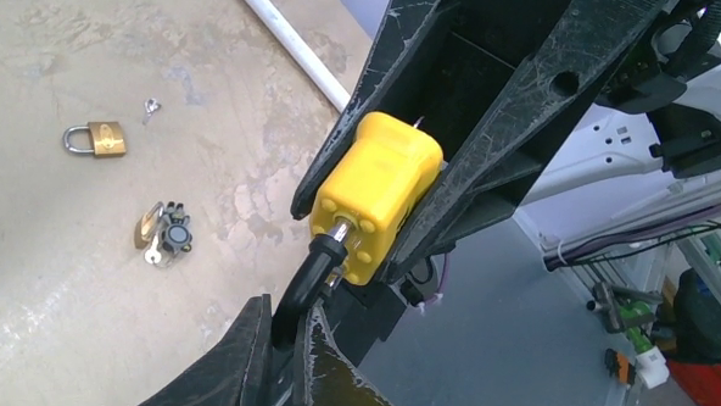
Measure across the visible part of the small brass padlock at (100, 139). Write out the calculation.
Real span ≈ 5.8 cm
Endpoints: (62, 139), (123, 139)
Span in pixels = 123 - 62 = 61 px
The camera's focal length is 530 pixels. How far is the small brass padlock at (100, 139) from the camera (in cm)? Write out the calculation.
Distance from the camera = focal length × real span / span in pixels = 530 × 5.8 / 61 = 50.4 cm
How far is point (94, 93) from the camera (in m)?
0.558
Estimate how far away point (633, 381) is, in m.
0.901
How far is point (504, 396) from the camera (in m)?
0.727
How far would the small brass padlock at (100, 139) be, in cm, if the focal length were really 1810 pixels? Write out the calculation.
Distance from the camera = focal length × real span / span in pixels = 1810 × 5.8 / 61 = 172.1 cm
